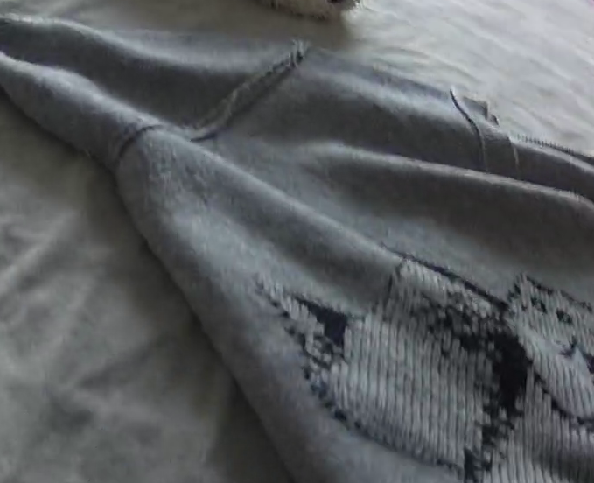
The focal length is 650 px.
<question>Compute the depth of point (276, 108) in camera coordinates. Answer in millimetres.</question>
<answer>311</answer>
<question>Compute the depth of point (553, 193) in camera coordinates. Answer in millimetres.</question>
<answer>343</answer>
<question>Compute the depth of point (185, 102) in camera coordinates. Answer in millimetres.</question>
<answer>295</answer>
